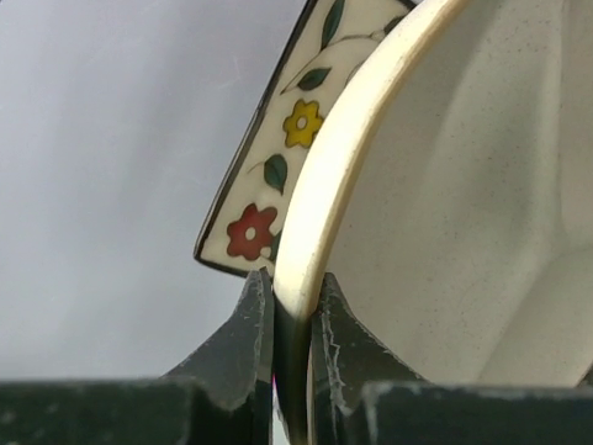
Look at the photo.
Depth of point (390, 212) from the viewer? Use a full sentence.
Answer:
The depth of point (390, 212) is 164 mm.
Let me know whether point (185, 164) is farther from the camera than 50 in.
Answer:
No.
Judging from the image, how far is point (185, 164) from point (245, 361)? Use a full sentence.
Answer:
Going straight from point (185, 164) to point (245, 361) covers 520 mm.
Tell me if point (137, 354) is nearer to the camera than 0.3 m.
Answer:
No.
